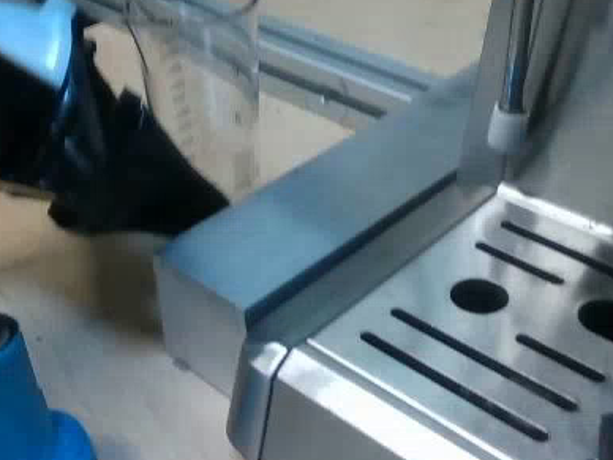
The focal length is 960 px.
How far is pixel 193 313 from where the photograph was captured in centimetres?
35.3

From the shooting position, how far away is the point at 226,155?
432 millimetres

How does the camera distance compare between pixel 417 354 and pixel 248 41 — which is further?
pixel 248 41

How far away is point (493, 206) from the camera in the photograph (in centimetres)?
36.4

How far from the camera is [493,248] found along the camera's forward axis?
341mm

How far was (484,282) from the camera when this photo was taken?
1.076ft

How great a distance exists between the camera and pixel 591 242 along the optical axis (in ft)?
1.12

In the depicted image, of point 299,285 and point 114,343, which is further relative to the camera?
point 114,343

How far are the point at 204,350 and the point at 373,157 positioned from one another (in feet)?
0.36

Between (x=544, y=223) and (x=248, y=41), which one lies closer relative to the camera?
(x=544, y=223)

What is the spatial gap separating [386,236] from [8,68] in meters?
0.15

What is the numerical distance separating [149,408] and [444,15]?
0.37 meters

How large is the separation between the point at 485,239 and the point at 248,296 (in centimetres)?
8.7

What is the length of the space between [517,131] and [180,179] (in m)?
0.13

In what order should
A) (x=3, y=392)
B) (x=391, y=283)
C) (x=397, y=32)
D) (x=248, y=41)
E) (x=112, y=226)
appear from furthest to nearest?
1. (x=397, y=32)
2. (x=248, y=41)
3. (x=112, y=226)
4. (x=391, y=283)
5. (x=3, y=392)

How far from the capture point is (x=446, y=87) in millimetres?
450

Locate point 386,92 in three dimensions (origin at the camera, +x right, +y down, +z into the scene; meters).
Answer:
(0.040, -0.070, 0.500)

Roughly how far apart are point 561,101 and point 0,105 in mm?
192

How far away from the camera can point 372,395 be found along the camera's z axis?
28.5 centimetres

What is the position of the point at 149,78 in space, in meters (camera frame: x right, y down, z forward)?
(-0.065, -0.063, 0.405)

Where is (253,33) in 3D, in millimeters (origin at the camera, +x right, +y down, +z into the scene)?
(-22, -81, 406)

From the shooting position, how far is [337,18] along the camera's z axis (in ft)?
2.10

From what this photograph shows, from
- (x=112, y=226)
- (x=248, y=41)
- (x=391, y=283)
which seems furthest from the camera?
(x=248, y=41)
